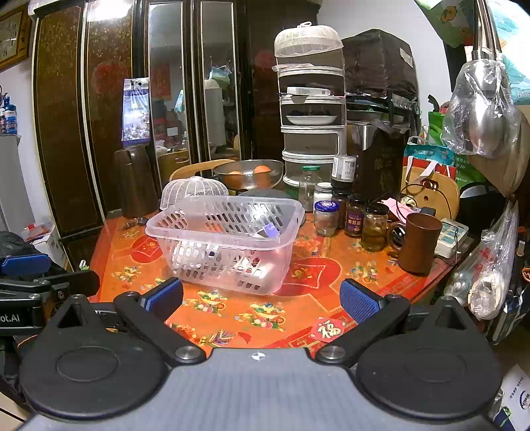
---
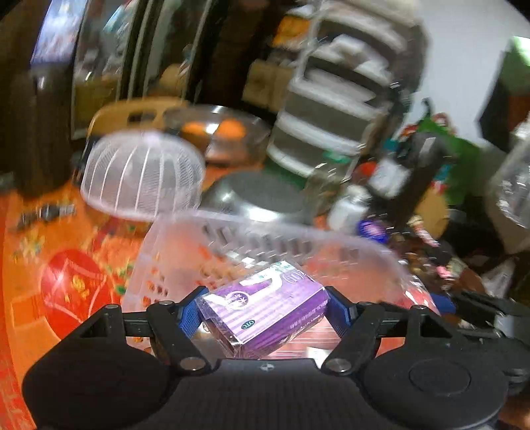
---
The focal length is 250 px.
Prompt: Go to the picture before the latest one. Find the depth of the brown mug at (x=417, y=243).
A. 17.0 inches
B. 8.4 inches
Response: A.

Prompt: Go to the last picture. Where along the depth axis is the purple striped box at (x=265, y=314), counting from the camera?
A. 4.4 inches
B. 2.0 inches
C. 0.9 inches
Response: A.

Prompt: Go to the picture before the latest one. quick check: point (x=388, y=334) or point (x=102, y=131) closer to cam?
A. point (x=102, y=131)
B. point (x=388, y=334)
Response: B.

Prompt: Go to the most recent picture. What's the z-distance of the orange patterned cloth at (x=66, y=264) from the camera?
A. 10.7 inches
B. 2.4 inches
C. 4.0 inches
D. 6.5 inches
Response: A.

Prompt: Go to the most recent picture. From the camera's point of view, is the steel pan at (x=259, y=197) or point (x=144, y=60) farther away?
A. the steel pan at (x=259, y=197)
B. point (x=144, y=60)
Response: B.

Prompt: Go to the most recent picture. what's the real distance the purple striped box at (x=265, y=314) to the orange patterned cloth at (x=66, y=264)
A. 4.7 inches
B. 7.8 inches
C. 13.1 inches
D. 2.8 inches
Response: C.

